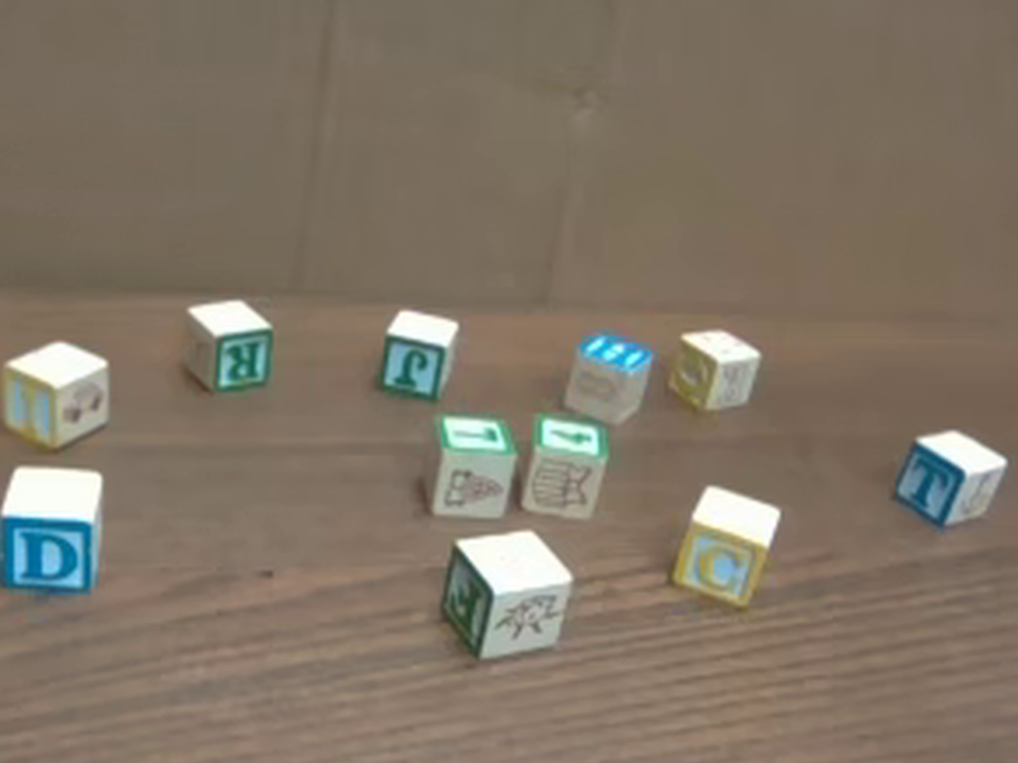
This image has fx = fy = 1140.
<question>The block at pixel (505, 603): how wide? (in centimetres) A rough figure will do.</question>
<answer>4 cm</answer>
